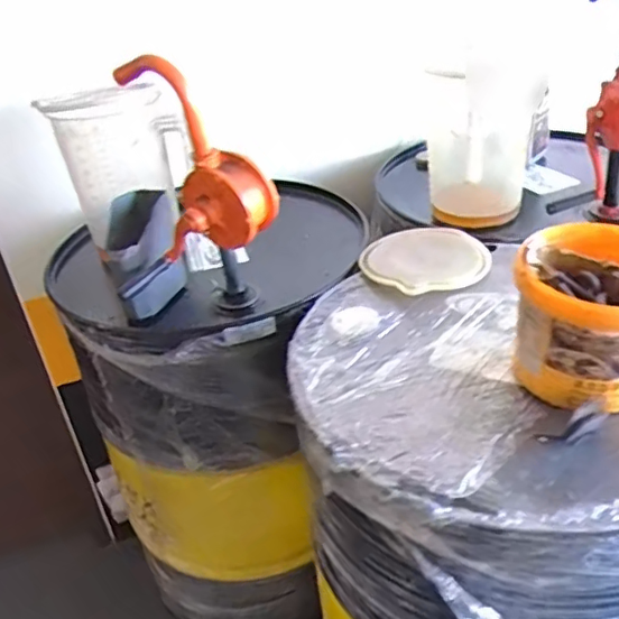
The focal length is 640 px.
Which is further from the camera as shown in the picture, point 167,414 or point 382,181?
point 382,181

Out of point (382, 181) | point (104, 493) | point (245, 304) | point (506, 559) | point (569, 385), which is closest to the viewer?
point (506, 559)

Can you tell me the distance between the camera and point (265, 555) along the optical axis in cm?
117.2

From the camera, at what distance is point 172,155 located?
1.039 meters

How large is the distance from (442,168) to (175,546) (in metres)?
0.845

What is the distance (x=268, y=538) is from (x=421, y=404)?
54.7cm

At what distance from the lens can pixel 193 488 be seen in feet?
3.536

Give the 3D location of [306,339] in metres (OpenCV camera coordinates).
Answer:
(-0.004, 0.040, 0.857)

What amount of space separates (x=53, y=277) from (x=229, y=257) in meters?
0.381

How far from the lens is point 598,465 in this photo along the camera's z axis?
0.652 meters

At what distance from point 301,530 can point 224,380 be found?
0.361 m

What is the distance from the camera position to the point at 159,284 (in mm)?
923

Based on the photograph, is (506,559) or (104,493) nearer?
(506,559)

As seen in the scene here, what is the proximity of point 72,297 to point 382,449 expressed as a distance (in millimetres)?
633

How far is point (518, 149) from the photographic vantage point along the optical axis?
107.6 centimetres

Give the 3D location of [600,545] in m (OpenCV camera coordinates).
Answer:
(0.267, 0.216, 0.588)

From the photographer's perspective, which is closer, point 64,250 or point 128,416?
point 128,416

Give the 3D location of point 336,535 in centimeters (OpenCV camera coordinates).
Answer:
(3.6, 29.4, 83.4)

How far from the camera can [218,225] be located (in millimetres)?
830

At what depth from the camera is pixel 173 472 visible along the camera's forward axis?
3.479 feet

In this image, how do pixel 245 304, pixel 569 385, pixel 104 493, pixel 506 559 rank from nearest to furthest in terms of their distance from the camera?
pixel 506 559 < pixel 569 385 < pixel 245 304 < pixel 104 493

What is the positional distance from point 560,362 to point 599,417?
6.8 centimetres

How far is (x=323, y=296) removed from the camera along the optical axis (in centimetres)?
93.8
